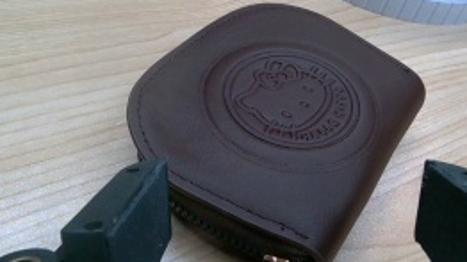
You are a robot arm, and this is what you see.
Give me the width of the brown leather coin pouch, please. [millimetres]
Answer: 86 mm.
